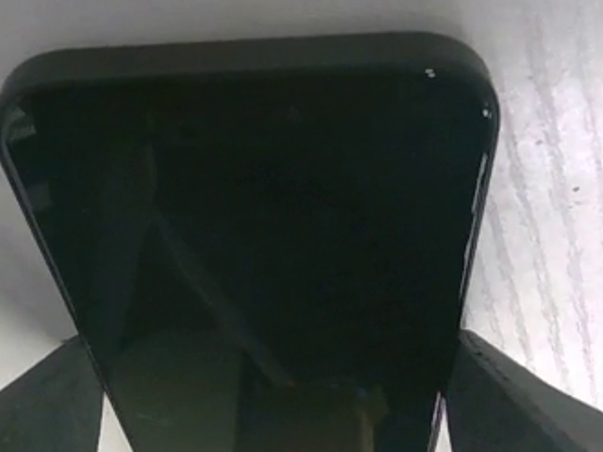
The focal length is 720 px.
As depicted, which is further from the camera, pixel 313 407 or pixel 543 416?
pixel 313 407

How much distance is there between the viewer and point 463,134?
99 millimetres

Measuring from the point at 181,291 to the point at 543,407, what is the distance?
0.060m

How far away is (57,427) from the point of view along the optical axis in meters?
0.109

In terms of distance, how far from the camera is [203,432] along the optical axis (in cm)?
15.0

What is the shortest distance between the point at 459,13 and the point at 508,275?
0.182 feet

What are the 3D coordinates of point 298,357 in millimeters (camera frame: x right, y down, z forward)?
(-1, 25, 132)

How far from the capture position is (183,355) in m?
0.132

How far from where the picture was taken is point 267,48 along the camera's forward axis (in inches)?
3.77

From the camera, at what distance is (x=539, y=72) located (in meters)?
0.103

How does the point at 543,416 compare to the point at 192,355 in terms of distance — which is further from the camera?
the point at 192,355

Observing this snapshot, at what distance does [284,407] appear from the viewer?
14.3 centimetres

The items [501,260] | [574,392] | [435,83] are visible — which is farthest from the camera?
[574,392]

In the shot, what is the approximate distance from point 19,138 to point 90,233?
0.019 metres

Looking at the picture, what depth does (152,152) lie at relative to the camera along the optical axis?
0.100 m

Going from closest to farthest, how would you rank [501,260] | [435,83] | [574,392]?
[435,83], [501,260], [574,392]

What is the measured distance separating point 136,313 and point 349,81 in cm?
5.8

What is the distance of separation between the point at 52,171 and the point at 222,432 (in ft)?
0.241

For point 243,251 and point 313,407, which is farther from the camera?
point 313,407

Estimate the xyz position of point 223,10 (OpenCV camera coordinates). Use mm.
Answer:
(-10, -28, 95)

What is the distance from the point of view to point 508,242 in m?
0.128

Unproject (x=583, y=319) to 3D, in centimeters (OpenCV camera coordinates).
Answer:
(5.7, 1.9, 14.3)

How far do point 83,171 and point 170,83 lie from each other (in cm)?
2.0
